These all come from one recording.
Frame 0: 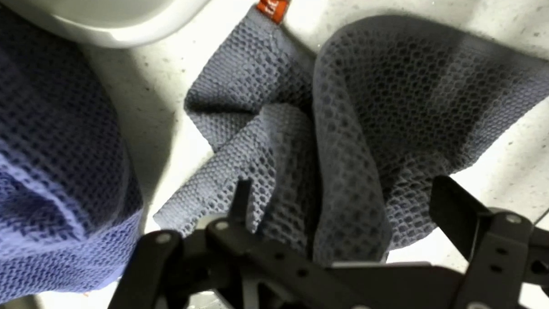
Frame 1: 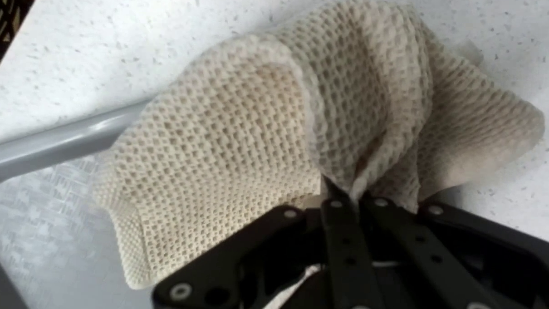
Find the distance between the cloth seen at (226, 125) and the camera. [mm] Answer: 143 millimetres
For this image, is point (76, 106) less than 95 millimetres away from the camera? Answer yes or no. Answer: no
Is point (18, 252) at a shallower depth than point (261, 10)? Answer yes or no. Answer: no
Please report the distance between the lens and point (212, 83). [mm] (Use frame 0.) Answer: 183 millimetres
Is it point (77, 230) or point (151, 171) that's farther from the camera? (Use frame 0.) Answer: point (151, 171)
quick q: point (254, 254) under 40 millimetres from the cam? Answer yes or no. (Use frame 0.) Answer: no
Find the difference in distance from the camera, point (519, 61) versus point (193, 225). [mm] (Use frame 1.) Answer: 28 millimetres
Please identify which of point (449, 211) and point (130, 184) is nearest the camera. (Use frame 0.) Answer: point (449, 211)
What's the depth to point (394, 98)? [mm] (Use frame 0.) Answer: 183 millimetres
